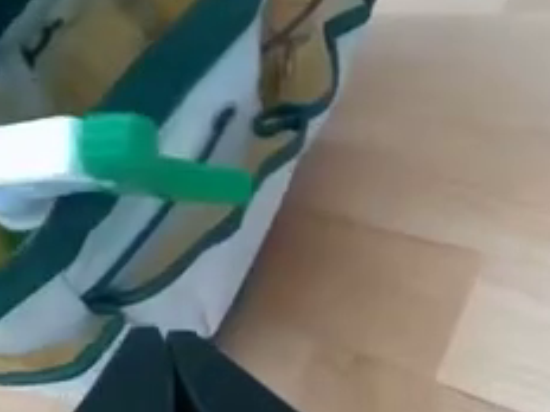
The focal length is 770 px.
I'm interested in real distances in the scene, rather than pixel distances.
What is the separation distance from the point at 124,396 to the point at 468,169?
23.3 cm

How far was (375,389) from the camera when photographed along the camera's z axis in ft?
0.904

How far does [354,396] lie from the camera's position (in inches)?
10.95

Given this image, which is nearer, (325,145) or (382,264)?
(382,264)

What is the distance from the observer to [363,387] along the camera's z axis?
0.914ft

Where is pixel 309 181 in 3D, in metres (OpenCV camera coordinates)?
(0.013, -0.010, 0.331)

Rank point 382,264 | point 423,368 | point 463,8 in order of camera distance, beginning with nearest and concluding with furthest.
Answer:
point 423,368
point 382,264
point 463,8

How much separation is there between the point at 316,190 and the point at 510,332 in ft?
0.323

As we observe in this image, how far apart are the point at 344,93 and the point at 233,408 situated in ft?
0.895

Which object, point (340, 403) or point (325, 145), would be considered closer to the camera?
point (340, 403)

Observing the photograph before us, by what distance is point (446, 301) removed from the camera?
0.277 m

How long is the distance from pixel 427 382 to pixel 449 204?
0.064m

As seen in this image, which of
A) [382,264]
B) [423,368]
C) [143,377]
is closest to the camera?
[143,377]

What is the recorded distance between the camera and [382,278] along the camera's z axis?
29.4 cm

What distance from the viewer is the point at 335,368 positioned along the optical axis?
28.7 centimetres

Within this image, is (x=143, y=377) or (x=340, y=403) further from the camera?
(x=340, y=403)

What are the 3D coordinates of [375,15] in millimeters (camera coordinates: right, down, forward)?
(41, -82, 352)

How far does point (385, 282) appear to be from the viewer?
0.292 m

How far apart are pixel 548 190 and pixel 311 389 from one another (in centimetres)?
10.4

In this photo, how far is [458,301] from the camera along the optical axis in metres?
0.275

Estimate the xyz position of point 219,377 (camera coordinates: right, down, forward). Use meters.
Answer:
(-0.006, 0.020, 0.088)

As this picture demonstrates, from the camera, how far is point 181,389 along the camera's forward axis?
0.085 metres

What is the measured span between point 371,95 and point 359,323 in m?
0.098
